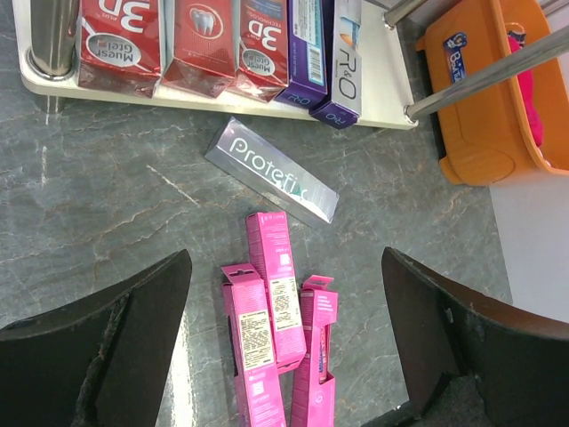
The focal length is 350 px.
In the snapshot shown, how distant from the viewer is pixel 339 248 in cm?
48.5

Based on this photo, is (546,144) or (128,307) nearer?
(128,307)

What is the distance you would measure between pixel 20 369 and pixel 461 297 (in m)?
0.096

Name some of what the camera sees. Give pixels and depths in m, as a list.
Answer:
- pink cartons (276,321): 0.367 m

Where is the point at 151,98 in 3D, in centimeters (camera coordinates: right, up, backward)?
(-12.1, 10.2, -30.4)

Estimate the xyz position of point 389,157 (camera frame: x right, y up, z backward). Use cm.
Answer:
(17.2, 9.7, -59.5)

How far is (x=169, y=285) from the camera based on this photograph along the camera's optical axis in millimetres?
124

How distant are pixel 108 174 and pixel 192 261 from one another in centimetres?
11.7

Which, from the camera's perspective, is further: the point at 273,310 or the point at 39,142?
the point at 273,310

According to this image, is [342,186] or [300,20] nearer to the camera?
[300,20]

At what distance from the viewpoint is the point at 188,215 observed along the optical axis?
0.369 meters

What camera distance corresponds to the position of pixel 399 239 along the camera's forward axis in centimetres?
56.8

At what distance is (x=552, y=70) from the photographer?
2.381 feet

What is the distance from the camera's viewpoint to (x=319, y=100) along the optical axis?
0.384 meters

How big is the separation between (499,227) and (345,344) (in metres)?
0.545

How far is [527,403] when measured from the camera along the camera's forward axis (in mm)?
61

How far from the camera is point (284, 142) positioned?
0.465 m

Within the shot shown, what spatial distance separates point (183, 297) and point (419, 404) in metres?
0.094
